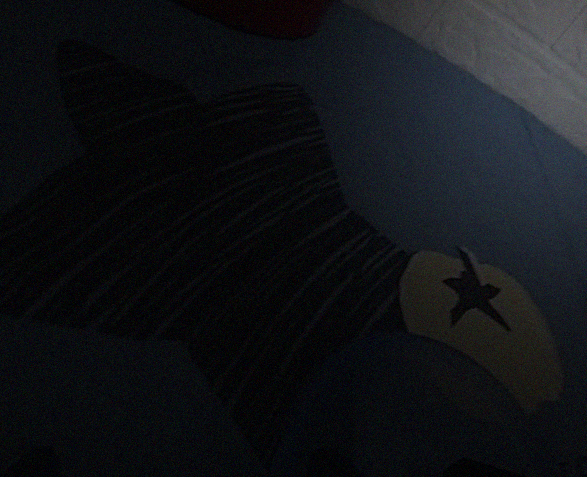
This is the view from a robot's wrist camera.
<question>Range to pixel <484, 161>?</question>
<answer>410 mm</answer>
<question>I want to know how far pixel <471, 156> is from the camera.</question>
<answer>405 mm</answer>
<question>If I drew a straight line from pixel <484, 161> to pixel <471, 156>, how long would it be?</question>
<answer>13 mm</answer>
